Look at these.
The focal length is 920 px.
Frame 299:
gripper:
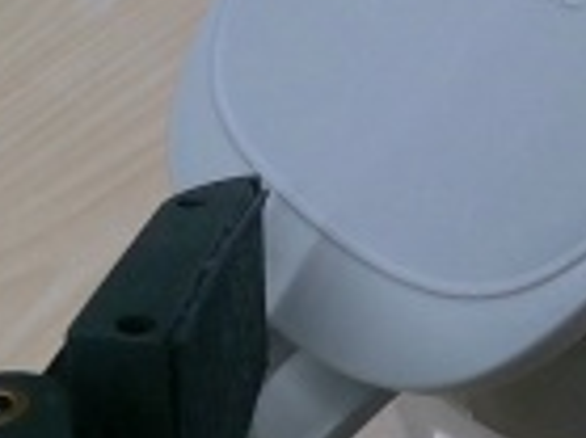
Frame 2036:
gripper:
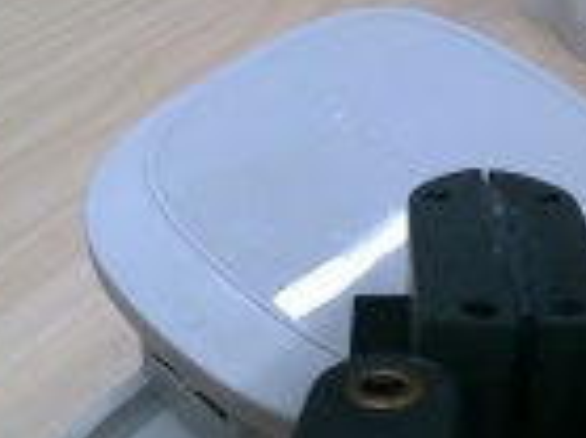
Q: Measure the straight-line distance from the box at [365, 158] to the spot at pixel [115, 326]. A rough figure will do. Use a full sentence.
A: distance from the box at [365, 158] to the spot at pixel [115, 326] is roughly 137 mm
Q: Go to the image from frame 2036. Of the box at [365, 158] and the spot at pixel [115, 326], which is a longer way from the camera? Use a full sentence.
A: Comparing the spot at pixel [115, 326] and the box at [365, 158], the more distant object is the spot at pixel [115, 326].
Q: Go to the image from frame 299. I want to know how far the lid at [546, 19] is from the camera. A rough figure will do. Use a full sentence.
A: In camera coordinates, the lid at [546, 19] has a depth of 96 mm.
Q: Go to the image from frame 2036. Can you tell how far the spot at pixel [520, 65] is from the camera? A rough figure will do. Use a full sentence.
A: Along the camera's viewing axis, the spot at pixel [520, 65] is 166 mm out.
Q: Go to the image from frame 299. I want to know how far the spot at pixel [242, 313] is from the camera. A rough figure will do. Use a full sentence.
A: The depth of the spot at pixel [242, 313] is 95 mm.
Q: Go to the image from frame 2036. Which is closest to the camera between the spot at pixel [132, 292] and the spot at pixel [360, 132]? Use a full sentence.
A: In the comparison between the spot at pixel [132, 292] and the spot at pixel [360, 132], the closer to the camera is the spot at pixel [132, 292].
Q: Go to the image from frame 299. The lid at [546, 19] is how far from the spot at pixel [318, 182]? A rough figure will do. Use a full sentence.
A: Going straight from the spot at pixel [318, 182] to the lid at [546, 19] covers 31 mm.
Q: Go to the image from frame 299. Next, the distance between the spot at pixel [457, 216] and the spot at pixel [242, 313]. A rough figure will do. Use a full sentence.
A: The distance from the spot at pixel [457, 216] to the spot at pixel [242, 313] is 24 mm.
